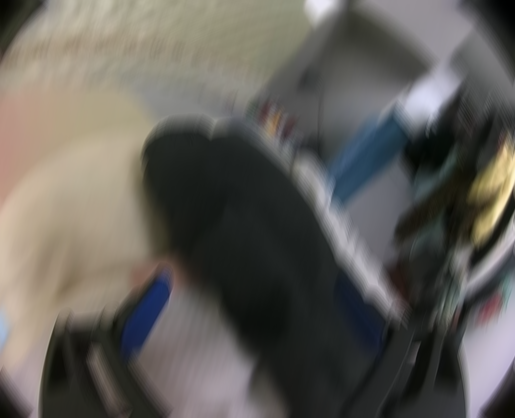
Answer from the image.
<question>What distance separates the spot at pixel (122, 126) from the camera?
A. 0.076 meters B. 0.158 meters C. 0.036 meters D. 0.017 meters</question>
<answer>B</answer>
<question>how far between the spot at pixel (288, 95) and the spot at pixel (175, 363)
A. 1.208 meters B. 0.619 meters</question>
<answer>A</answer>
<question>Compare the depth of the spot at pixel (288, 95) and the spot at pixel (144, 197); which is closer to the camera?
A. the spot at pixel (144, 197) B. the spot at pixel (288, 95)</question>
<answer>A</answer>
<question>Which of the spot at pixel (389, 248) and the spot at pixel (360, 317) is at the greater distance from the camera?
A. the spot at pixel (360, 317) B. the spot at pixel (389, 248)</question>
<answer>B</answer>
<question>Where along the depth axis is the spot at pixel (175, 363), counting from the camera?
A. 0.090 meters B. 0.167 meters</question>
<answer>A</answer>
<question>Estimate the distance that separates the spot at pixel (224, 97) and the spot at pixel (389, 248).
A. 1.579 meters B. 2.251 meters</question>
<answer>B</answer>
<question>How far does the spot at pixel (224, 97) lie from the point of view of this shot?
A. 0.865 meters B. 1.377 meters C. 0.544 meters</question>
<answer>C</answer>
